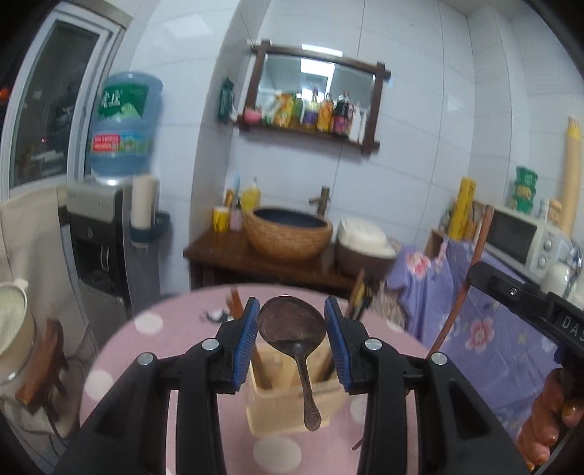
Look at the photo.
What is the distance between the camera and the wooden counter @ <256, 259>? Answer in a sentence. -> The wooden counter @ <256, 259> appears at a camera distance of 84.8 cm.
How far does the camera sit from the pale wooden utensil holder @ <288, 402>? Answer in a sentence. -> The z-distance from the camera to the pale wooden utensil holder @ <288, 402> is 21.0 cm.
what is distance of the woven basin @ <288, 230> to the camera
Answer in a sentence. -> The z-distance from the camera to the woven basin @ <288, 230> is 80.4 cm.
how far behind the spot at pixel <196, 201>, depth-wise, is the spot at pixel <400, 179>? Answer in a sentence. -> Compared with the spot at pixel <196, 201>, the spot at pixel <400, 179> is farther from the lens by 28.0 cm.
Answer this for the image: the rice cooker @ <365, 245> closer to the camera than the pink polka-dot table @ <164, 332>? Write 1 for yes and 0 for no. -> 0
Compute the depth of the spot at pixel <392, 303> in camera coordinates. Answer in a sentence. -> Seen from the camera, the spot at pixel <392, 303> lies at a depth of 84.5 cm.
